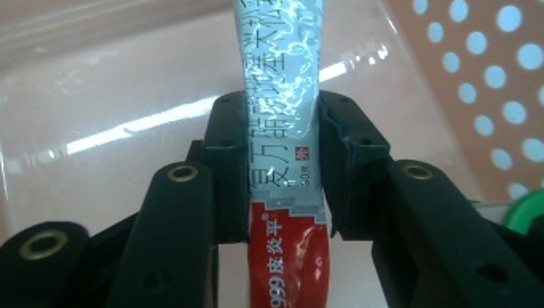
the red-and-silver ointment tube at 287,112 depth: 10 centimeters
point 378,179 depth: 8 centimeters
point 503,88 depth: 13 centimeters
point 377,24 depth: 17 centimeters
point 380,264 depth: 8 centimeters
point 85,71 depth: 15 centimeters
